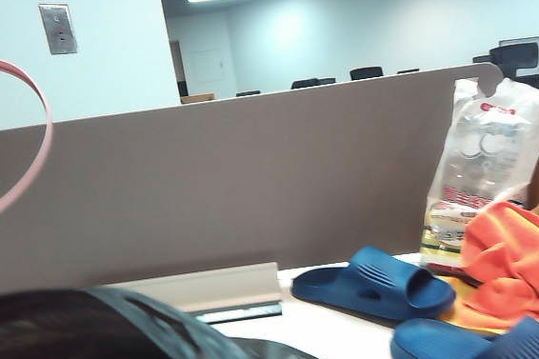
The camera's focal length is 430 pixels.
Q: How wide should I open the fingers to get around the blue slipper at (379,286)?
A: 9.9 centimeters
